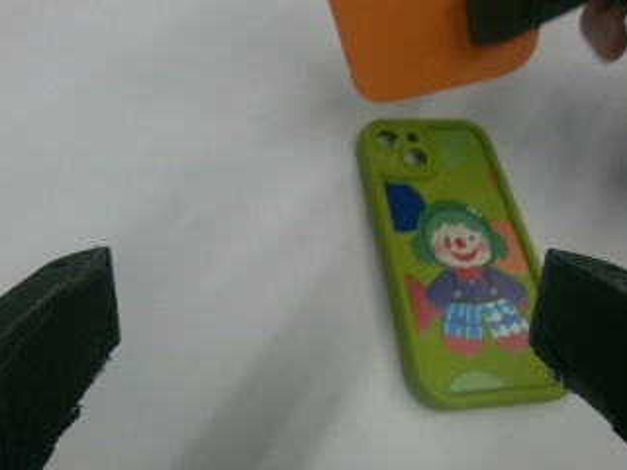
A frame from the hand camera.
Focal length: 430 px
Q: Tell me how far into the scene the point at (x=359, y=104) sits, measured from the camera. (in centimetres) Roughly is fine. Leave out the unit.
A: 26
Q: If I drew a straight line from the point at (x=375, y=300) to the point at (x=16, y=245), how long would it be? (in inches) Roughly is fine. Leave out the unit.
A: 7
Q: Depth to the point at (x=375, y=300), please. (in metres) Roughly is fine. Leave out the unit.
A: 0.20
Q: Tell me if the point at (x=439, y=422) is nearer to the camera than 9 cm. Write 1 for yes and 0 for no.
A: 0
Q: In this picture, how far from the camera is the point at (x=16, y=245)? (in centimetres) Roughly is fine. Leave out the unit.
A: 18
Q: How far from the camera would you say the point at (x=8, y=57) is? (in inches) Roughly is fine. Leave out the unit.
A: 9
